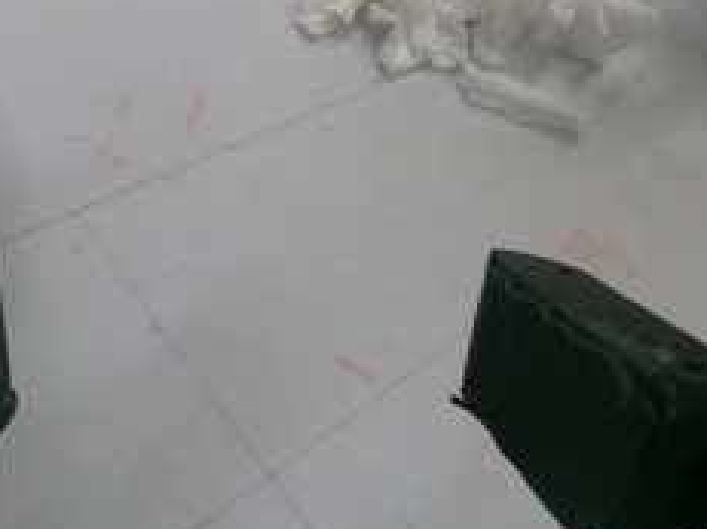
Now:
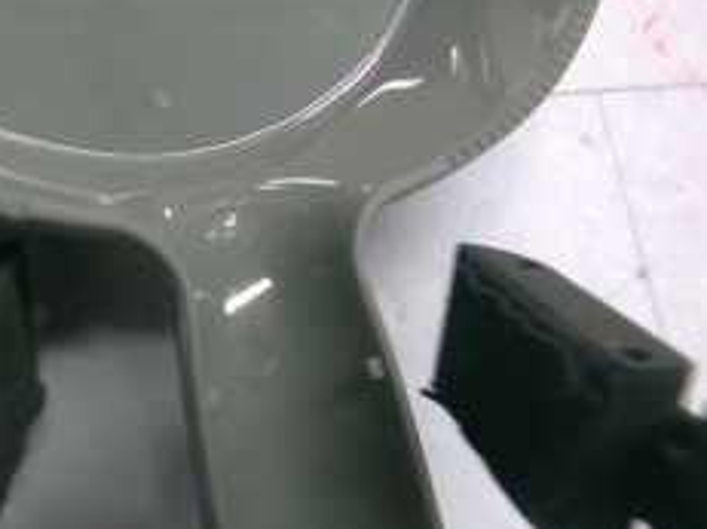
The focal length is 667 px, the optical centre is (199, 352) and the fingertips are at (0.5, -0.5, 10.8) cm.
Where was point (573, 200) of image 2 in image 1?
[79, 296]
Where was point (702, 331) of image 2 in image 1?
[220, 349]
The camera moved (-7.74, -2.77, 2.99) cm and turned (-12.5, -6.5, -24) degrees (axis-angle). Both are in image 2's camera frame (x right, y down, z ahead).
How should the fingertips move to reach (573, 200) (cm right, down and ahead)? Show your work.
Match in image 1: (79, 296)
Lens distortion: small
Without the rotation = (79, 296) rotated by (12.5, 6.5, 24) degrees = (215, 119)
Disparity in x = 215 - 573 = -358 px
Pixels from centre = 215 - 199 = 16 px
Depth = (focal length * move right - pixels from centre * move ahead) / disparity = (667 * (-7.74) - 16 * 2.99) / (-358) = (-5162.58 - 47.84) / (-358) = -5210.42 / (-358) = 14.6 cm
Right of the camera = (x - centre x) * depth / focal length = (573 - 199) * 14.6 / 667 = 8.2 cm
Down from the camera = (y - centre y) * depth / focal length = (200 - 352) * 14.6 / 667 = -3.3 cm
Offset = (right, down, depth) - fingertips = (8.2, -3.3, 14.6) - (0.5, -0.5, 10.8) = (7.7, -2.8, 3.8) cm
Would closing now pinch that exact spot? no
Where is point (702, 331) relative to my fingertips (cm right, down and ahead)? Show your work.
Match in image 1: (220, 349)
Lens distortion: small
Without the rotation = (220, 349) rotated by (12.5, 6.5, 24) degrees = (326, 230)
Disparity in x = 326 - 702 = -376 px
Pixels from centre = 326 - 199 = 127 px
Depth = (focal length * move right - pixels from centre * move ahead) / disparity = (667 * (-7.74) - 127 * 2.99) / (-376) = (-5162.58 - 379.73) / (-376) = -5542.31 / (-376) = 14.7 cm
Right of the camera = (x - centre x) * depth / focal length = (702 - 199) * 14.7 / 667 = 11.1 cm
Down from the camera = (y - centre y) * depth / focal length = (331 - 352) * 14.7 / 667 = -0.5 cm
Offset = (right, down, depth) - fingertips = (11.1, -0.5, 14.7) - (0.5, -0.5, 10.8) = (10.6, 0.0, 3.9) cm
Would closing now pinch that exact spot? no
